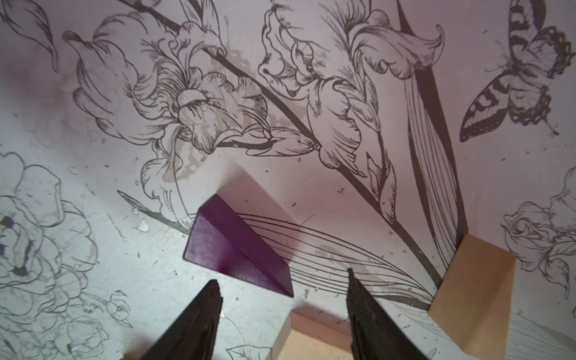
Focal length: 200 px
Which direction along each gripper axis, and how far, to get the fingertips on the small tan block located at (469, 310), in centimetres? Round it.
right 11; down 4; forward 1
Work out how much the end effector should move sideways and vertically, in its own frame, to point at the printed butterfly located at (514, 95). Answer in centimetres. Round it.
right 15; up 7
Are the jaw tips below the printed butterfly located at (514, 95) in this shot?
yes
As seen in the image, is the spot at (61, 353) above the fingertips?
no
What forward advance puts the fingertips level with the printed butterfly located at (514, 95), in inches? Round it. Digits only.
3
